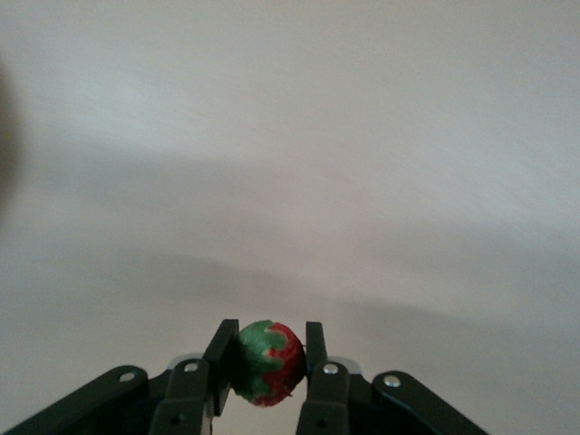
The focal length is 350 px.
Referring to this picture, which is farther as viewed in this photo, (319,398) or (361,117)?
(361,117)

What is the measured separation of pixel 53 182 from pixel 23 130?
4.2cm

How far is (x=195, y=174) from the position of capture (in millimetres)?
240

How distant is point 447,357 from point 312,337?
14.4 centimetres

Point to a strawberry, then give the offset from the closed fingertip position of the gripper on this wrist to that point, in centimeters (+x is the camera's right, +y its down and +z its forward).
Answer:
(266, 362), offset (0.1, -1.1, -3.7)

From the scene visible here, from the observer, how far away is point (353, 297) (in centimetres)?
23.9

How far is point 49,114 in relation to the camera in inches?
9.66

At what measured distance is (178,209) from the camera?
0.24 m

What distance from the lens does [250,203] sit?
0.24 m

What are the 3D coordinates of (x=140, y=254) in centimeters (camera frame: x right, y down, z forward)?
(-11.0, 2.4, 25.1)

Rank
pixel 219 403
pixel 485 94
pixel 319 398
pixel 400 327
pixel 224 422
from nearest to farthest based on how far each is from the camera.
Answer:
pixel 319 398 → pixel 219 403 → pixel 485 94 → pixel 400 327 → pixel 224 422

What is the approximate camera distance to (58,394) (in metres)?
0.27

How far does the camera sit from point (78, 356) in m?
0.27

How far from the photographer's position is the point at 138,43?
0.765ft

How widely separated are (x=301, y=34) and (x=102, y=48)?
135mm

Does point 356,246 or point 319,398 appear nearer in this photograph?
point 319,398

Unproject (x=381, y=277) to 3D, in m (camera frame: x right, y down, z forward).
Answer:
(0.059, 0.038, 0.236)

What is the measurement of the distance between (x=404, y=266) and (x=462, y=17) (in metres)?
0.16
